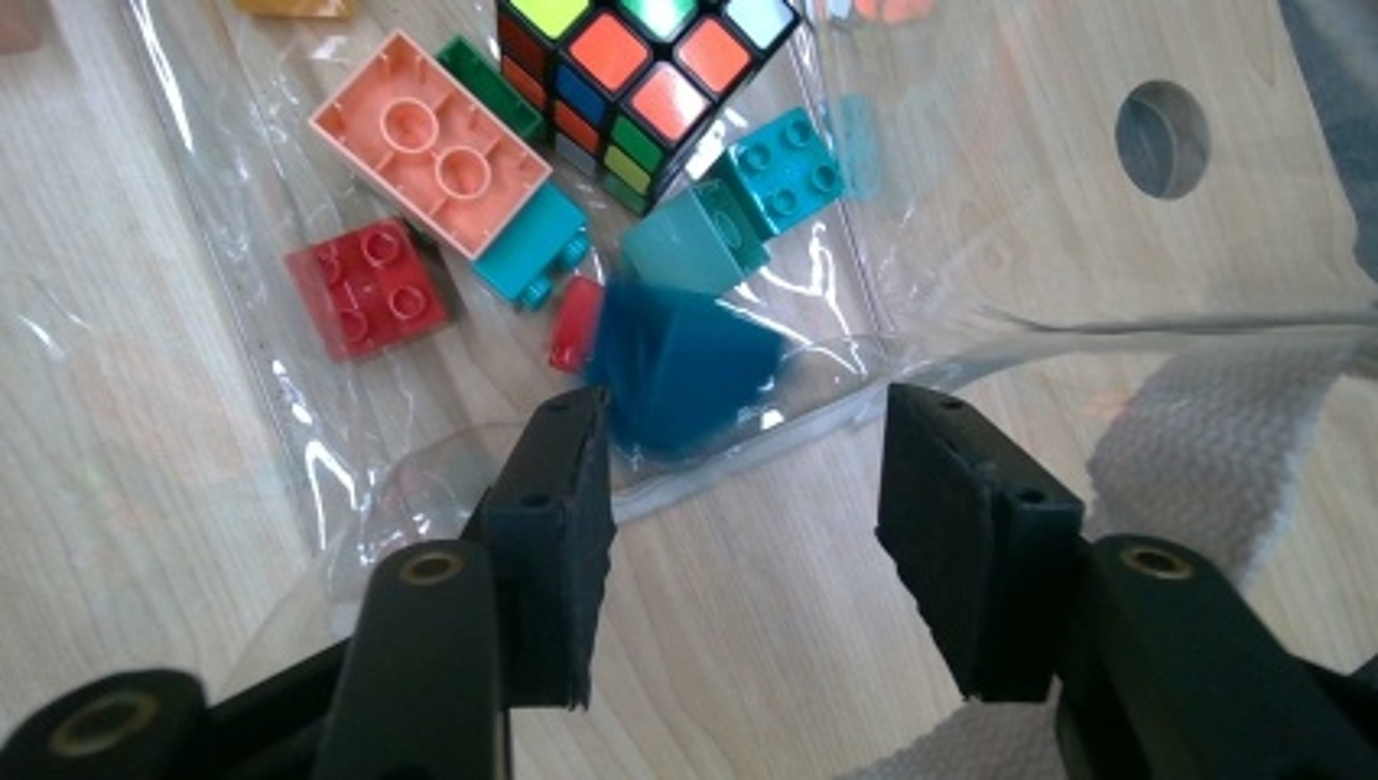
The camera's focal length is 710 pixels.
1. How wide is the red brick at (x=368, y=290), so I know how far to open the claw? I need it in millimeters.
About 33 mm, judging by the image.
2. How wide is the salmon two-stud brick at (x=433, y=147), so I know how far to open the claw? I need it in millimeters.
About 31 mm, judging by the image.
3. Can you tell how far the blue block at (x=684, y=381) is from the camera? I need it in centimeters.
Its depth is about 20.7 cm.
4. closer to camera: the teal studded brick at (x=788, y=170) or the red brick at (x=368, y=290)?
The red brick, I think.
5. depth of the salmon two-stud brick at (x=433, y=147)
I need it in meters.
It's roughly 0.174 m from the lens.
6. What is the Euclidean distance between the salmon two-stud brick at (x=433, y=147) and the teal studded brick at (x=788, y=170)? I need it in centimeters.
Roughly 10.8 cm in a straight line.
